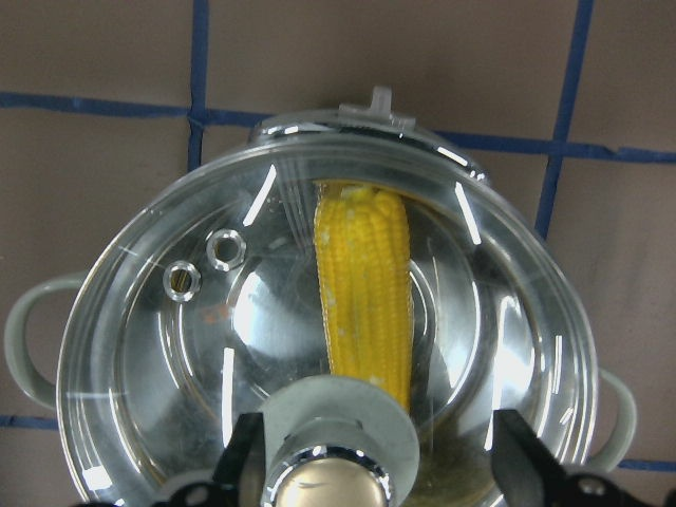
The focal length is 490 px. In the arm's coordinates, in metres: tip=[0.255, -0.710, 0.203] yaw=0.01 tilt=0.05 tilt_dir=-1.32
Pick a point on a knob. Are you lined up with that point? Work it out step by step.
Knob: pixel (333, 471)
Where the gripper would land: (370, 392)
Error right in the image: about -0.015 m
Error up in the image: about -0.016 m
Image right, in the arm's axes = (cos(yaw), sin(yaw)) = (cos(0.01), sin(0.01)) = (1.000, 0.010)
Image up, in the arm's axes = (-sin(yaw), cos(yaw)) = (-0.010, 1.000)
Move = error right * image right + error up * image up = -0.015 * (1.000, 0.010) + (-0.016) * (-0.010, 1.000) = (-0.015, -0.016) m
New position = tip + move = (0.255, -0.710) + (-0.015, -0.016) = (0.240, -0.726) m
Distance to move = sqrt((-0.015)^2 + (-0.016)^2) = 0.022 m
Lined up (within 0.02 m)? 0.022 >= 0.02, so no
